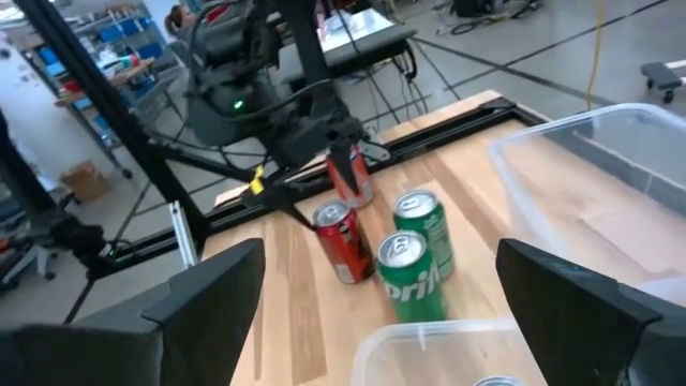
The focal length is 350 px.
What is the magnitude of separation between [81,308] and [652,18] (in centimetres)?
490.7

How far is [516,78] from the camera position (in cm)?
293.9

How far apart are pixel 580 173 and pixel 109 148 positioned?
474.1 centimetres

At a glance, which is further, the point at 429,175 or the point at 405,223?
the point at 429,175

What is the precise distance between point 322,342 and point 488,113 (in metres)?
0.619

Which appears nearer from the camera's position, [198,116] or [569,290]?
[569,290]

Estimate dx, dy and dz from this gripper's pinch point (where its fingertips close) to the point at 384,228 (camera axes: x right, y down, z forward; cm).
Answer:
(5.4, 4.0, 49.9)

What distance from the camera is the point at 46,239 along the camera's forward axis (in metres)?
0.671

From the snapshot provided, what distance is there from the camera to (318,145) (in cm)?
42.7

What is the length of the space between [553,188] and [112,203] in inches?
152.20

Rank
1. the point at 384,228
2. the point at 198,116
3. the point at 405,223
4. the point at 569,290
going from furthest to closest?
1. the point at 384,228
2. the point at 405,223
3. the point at 198,116
4. the point at 569,290

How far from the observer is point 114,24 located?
170.86 inches

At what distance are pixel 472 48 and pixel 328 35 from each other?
304.9cm

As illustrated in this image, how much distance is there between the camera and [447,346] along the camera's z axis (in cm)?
26.9

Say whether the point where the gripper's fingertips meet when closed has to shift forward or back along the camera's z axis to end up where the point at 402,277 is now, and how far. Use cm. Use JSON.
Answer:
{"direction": "forward", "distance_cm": 25.8}

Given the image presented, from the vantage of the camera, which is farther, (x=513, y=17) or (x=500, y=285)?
(x=513, y=17)

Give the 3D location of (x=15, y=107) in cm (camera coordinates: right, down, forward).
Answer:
(-326.5, -86.4, 337.9)

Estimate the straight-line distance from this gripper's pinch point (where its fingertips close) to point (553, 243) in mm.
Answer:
252

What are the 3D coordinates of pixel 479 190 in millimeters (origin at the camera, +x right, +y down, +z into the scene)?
(233, -9, 607)

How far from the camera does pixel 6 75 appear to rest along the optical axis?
3410 mm

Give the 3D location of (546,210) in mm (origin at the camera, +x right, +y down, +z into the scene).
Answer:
(299, 23, 518)

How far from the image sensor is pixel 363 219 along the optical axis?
0.647 meters

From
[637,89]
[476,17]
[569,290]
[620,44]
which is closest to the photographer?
[569,290]

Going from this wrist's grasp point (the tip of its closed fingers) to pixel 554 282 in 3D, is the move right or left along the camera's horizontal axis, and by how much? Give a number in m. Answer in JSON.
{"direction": "right", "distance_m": 0.038}

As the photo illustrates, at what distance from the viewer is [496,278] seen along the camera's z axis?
0.455 metres

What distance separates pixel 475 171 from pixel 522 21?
435.3cm

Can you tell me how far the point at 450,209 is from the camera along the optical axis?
1.937 feet
